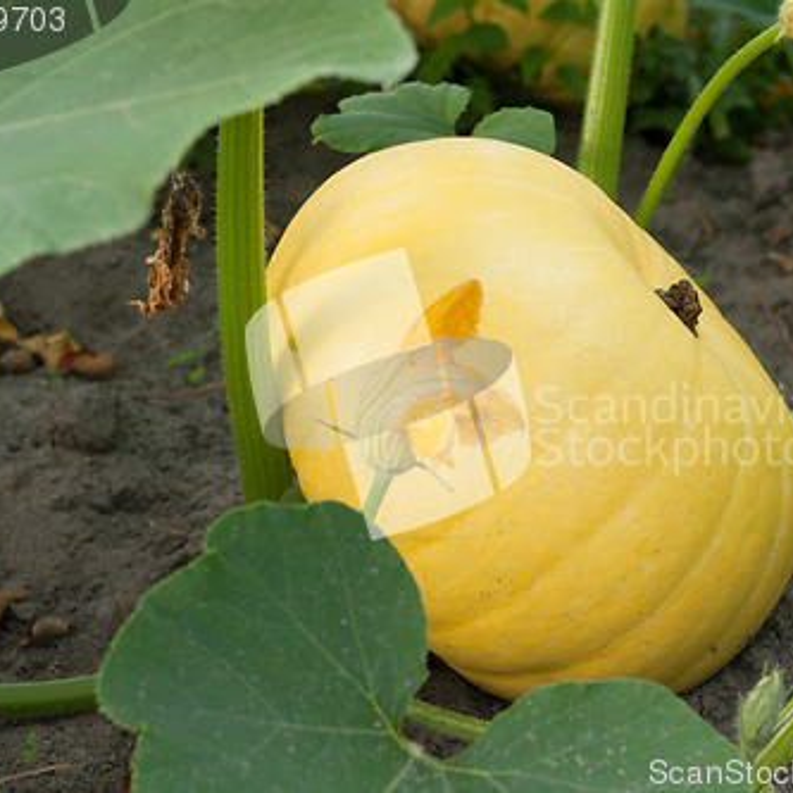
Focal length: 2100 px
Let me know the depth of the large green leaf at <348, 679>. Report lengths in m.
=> 1.050 meters from the camera.
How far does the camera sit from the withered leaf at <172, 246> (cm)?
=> About 128.0 centimeters.
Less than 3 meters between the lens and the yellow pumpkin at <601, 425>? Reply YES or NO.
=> YES
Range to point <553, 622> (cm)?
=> Point <553, 622> sits about 122.8 centimeters away.
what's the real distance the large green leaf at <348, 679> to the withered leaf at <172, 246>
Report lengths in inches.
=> About 13.8 inches.
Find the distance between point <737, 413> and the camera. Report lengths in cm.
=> Roughly 125.1 centimeters from the viewpoint.
